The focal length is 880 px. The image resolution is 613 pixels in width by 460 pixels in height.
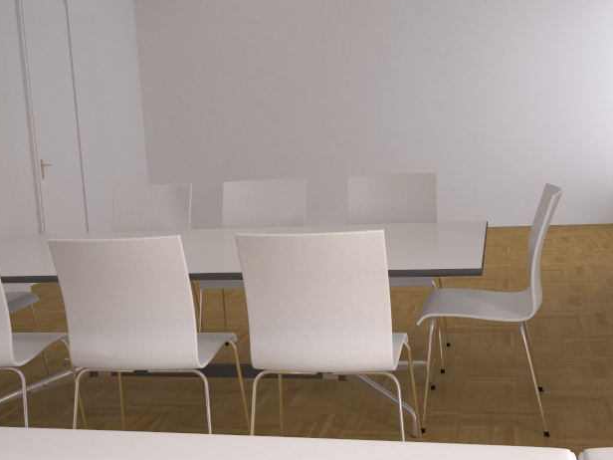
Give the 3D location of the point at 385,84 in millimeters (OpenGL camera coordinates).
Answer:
(801, 1479, -8992)

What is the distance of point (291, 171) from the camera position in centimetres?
933

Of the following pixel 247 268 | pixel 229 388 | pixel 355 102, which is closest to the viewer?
pixel 247 268

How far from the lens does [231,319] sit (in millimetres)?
5639

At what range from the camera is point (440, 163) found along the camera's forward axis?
29.5 feet

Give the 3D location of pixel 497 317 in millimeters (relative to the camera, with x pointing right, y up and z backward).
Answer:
(737, -338, -3439)

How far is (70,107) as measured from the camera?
7915mm

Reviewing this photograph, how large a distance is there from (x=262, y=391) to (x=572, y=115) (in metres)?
5.63

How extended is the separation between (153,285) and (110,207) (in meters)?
6.01

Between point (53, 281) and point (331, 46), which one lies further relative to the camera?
point (331, 46)

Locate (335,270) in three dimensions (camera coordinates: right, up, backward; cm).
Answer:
(9, -13, -275)

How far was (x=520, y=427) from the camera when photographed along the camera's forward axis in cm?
352

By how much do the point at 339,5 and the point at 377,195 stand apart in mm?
4724

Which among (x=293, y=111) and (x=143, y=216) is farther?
(x=293, y=111)

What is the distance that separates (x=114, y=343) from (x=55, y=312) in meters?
3.35

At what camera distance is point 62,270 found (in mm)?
2975

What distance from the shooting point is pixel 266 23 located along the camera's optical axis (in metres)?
9.16

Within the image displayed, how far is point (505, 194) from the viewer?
29.2 feet

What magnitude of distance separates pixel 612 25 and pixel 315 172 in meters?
3.20

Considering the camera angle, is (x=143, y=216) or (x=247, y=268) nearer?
(x=247, y=268)

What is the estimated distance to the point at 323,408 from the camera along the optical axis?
12.7 ft

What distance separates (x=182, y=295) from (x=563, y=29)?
6673 mm

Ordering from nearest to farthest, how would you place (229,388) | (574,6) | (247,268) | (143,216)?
(247,268)
(229,388)
(143,216)
(574,6)
